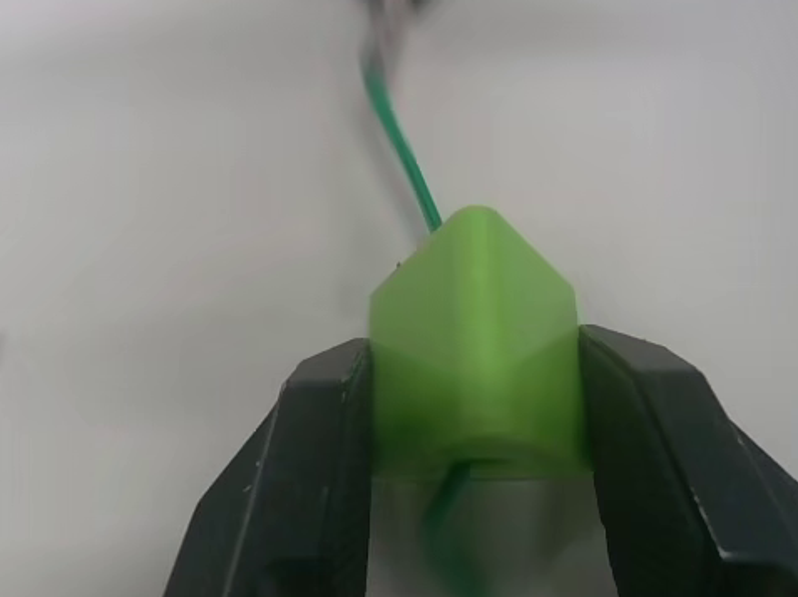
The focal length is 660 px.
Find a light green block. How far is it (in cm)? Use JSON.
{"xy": [474, 323], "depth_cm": 8.1}
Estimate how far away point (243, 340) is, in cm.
9.9
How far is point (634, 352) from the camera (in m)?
0.082
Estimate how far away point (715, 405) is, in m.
0.069
